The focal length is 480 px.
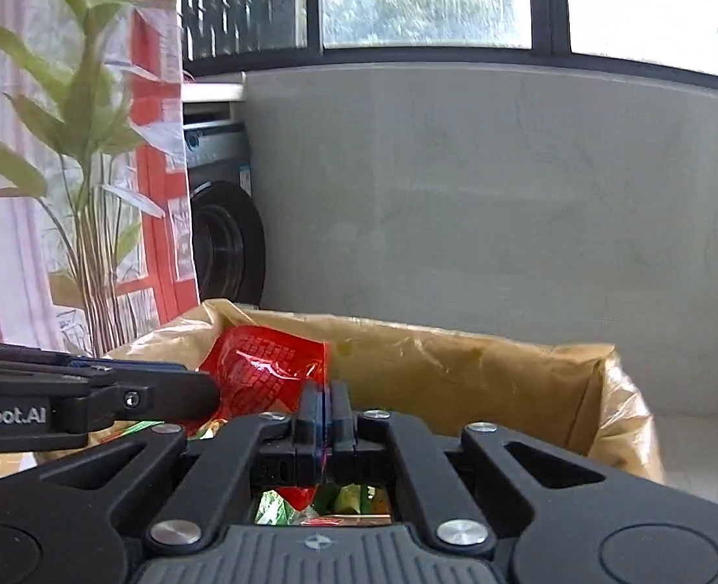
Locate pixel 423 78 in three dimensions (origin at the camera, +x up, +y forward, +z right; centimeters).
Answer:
(57.8, 123.2, 18.3)

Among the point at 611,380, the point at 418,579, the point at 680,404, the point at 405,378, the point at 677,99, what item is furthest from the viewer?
the point at 680,404

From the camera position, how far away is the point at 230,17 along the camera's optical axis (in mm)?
1509

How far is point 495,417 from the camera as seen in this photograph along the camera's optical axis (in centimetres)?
31.1

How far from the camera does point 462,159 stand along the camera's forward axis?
4.187ft

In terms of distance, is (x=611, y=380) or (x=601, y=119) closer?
(x=611, y=380)

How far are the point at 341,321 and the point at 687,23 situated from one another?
1.483 m

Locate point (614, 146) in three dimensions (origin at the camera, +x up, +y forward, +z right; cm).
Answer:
(37.7, 113.7, 69.2)

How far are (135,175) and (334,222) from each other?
81.3 centimetres

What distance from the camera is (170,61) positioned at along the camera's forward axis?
2.261ft

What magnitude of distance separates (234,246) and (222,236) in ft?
0.182

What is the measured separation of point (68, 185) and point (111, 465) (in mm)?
636

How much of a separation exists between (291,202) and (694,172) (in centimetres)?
120.0

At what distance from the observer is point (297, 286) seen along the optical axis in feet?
5.109

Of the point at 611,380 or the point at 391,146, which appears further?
the point at 391,146

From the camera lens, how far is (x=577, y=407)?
0.948 feet

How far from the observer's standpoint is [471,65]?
1201mm

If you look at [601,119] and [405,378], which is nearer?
[405,378]

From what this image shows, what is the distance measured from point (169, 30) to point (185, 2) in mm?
1138

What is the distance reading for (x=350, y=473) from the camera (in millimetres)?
98

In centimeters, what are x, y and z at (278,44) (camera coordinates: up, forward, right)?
(83.0, 147.4, -25.9)

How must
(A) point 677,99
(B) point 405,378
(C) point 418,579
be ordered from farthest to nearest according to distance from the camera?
(A) point 677,99 → (B) point 405,378 → (C) point 418,579

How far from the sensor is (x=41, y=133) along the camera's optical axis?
512 mm
